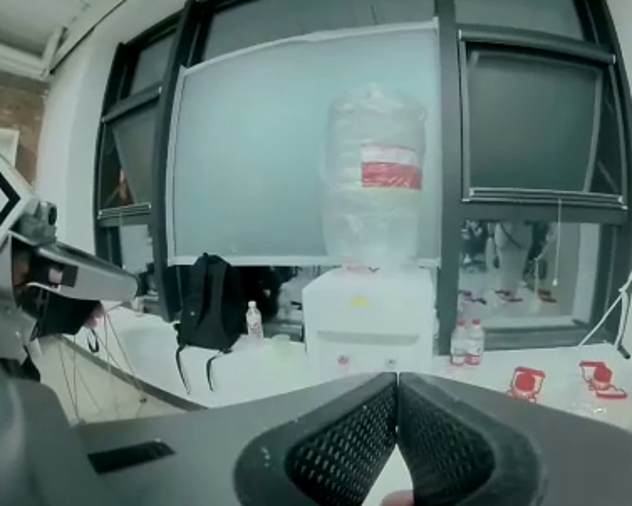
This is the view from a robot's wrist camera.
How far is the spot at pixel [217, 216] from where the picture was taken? 60.0 in
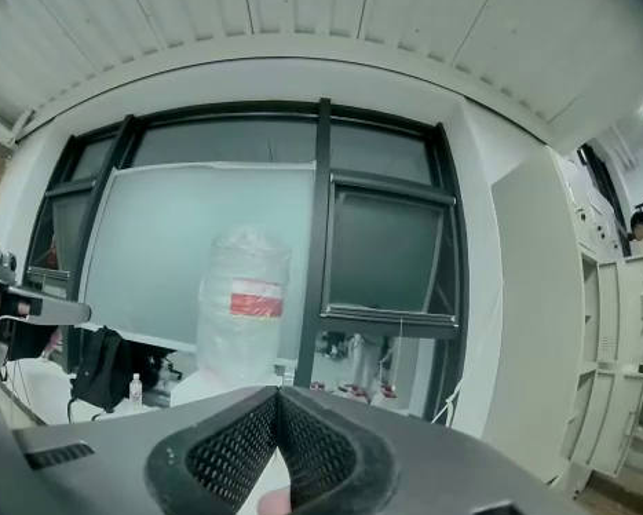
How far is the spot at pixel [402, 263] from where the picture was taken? 51.6 in
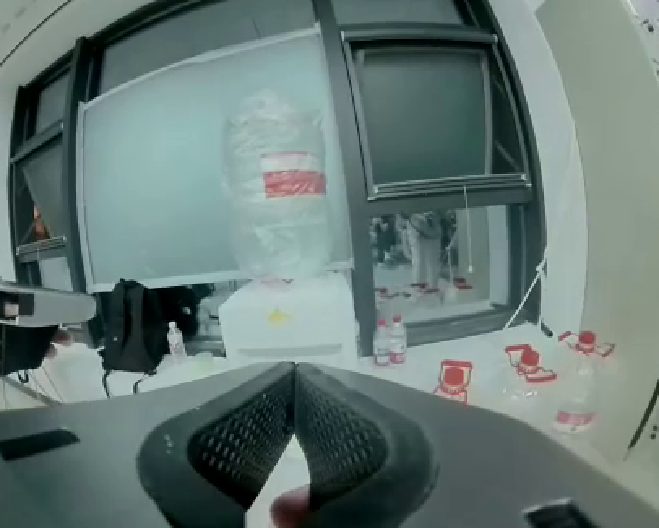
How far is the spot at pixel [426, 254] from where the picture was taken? 50.0 in
